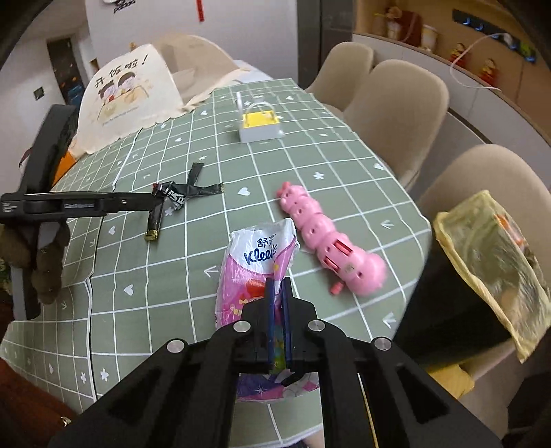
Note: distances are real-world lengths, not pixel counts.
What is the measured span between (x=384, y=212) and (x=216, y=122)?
34.6cm

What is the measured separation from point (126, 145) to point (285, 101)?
37.7 cm

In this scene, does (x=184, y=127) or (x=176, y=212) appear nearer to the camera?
(x=176, y=212)

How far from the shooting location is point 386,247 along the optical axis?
20.6cm

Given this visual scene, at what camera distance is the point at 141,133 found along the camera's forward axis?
1.311ft

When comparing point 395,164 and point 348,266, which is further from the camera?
point 395,164

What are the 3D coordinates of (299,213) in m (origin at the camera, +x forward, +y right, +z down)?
(0.209, 0.024, -0.011)

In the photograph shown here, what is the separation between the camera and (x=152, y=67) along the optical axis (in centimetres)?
37.5

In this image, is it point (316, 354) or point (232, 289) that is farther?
point (232, 289)

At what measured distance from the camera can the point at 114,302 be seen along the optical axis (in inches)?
6.89

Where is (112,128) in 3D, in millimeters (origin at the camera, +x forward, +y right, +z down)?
(399, -430, -257)

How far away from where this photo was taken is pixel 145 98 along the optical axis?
0.40m

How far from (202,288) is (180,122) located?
0.39 metres

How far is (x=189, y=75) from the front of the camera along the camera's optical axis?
0.57 metres

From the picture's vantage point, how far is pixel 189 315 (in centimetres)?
17.2

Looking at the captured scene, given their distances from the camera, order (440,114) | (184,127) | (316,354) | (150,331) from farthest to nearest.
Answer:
(440,114)
(184,127)
(150,331)
(316,354)

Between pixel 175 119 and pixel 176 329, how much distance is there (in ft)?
1.48

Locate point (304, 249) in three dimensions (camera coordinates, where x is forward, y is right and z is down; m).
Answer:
(0.209, 0.029, 0.025)

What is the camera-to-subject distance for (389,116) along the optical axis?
26.79 inches

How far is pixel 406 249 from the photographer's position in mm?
202

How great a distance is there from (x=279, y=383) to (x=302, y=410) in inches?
2.92

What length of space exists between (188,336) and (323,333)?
143 millimetres

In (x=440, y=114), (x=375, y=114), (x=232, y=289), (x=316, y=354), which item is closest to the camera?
(x=316, y=354)
